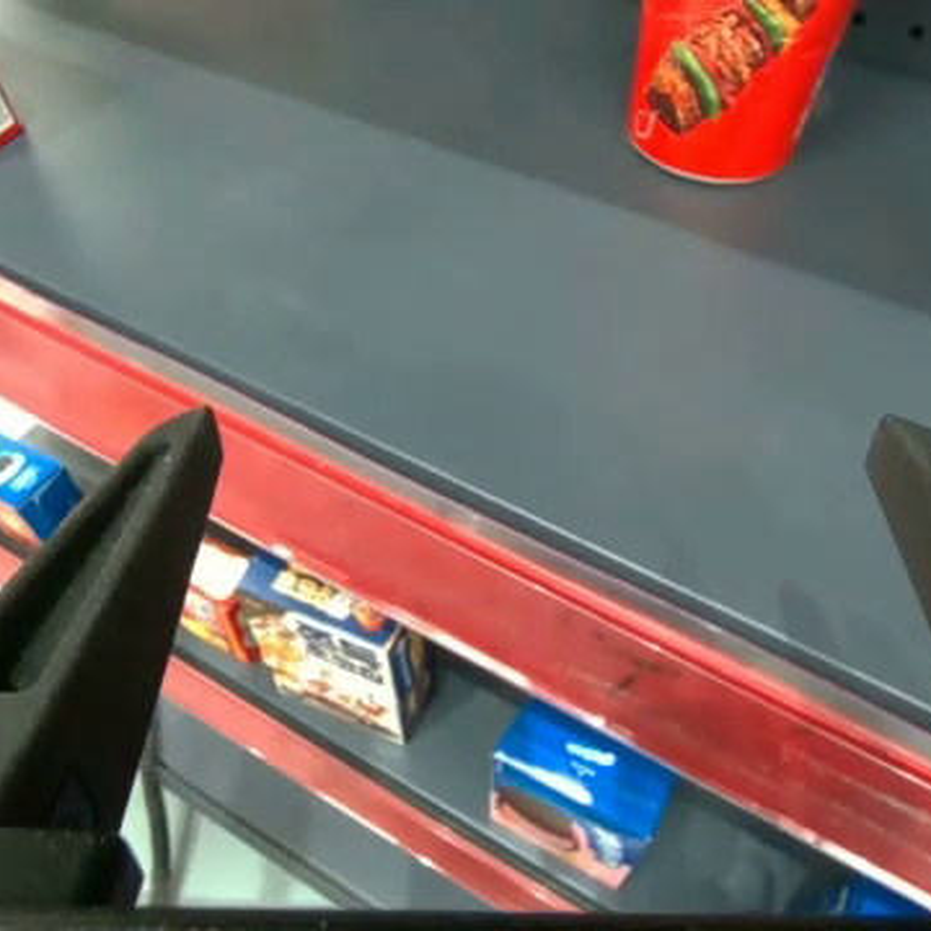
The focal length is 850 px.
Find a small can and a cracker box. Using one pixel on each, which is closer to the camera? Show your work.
Small can: at (733, 53), depth ≈ 30.7 cm
Cracker box: at (583, 792), depth ≈ 45.8 cm
Comparison: 30.7 < 45.8
Answer: small can
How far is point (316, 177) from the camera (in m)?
0.342
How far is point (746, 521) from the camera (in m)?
0.260
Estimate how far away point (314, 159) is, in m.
0.349
